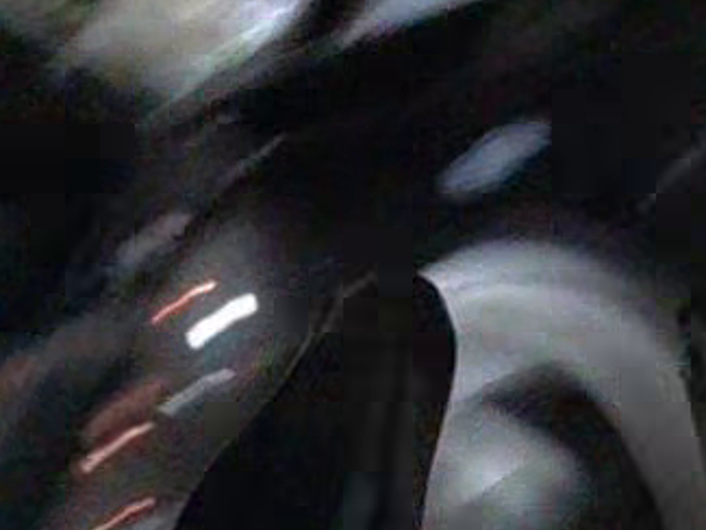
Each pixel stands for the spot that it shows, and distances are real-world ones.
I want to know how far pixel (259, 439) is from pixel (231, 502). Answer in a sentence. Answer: The actual distance between pixel (259, 439) and pixel (231, 502) is close to 6 millimeters.
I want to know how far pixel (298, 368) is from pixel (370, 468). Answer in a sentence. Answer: The actual distance between pixel (298, 368) and pixel (370, 468) is close to 15 millimeters.
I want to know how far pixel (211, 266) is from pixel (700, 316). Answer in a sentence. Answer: The actual distance between pixel (211, 266) and pixel (700, 316) is close to 438 millimeters.
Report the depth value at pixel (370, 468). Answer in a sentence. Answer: In camera coordinates, pixel (370, 468) has a depth of 69 millimeters.
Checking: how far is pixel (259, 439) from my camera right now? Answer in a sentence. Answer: The range from the camera to pixel (259, 439) is 73 millimeters.
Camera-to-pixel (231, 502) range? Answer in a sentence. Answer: Pixel (231, 502) is at a depth of 69 millimeters.
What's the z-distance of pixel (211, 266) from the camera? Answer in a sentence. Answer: The range from the camera to pixel (211, 266) is 513 millimeters.
